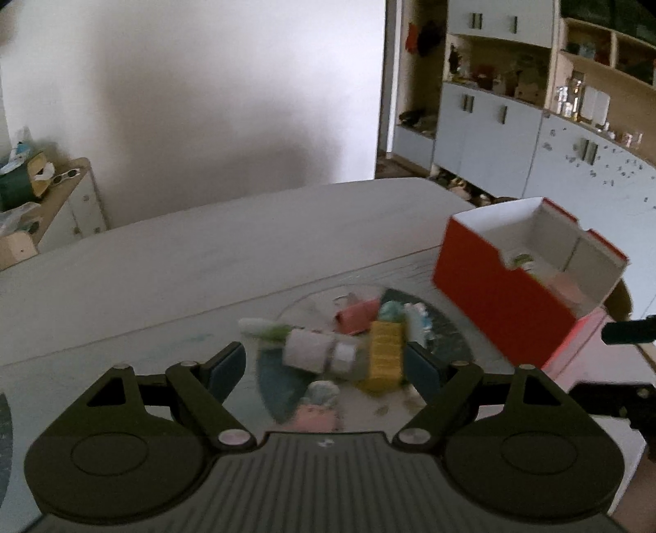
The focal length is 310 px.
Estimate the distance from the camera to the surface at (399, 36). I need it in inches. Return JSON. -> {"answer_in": 84.5}
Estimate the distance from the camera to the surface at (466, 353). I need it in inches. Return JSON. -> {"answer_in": 11.9}
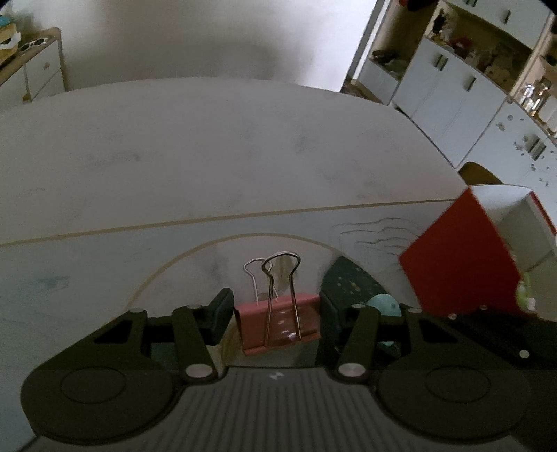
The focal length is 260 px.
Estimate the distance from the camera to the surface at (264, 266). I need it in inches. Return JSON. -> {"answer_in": 7.5}
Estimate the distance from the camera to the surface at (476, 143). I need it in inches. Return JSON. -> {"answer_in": 53.7}
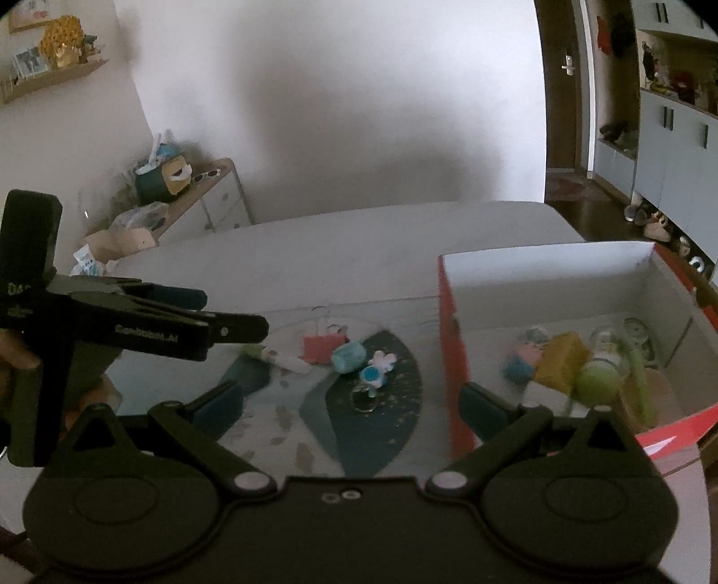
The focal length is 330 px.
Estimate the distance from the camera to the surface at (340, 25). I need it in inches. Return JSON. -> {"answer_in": 32.3}
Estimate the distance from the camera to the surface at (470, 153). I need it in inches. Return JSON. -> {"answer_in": 43.3}
